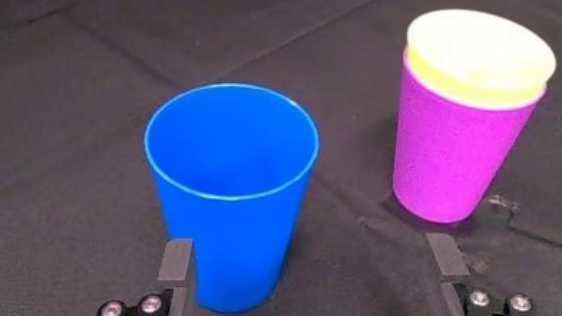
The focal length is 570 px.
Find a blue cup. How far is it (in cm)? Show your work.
Position in the image: (231, 148)
Endpoints: (215, 84), (273, 289)
Size in the image = sqrt((273 - 215)^2 + (289 - 84)^2) = 213 px
Actual size ≈ 9.1 cm
Distance = focal length * actual size / size in the image = 570 * 9.1 / 213 = 24.4 cm
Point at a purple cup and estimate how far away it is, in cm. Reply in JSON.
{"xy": [455, 145], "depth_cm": 24.7}
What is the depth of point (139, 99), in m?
0.353
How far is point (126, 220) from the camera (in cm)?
27.6
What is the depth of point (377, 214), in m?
0.288
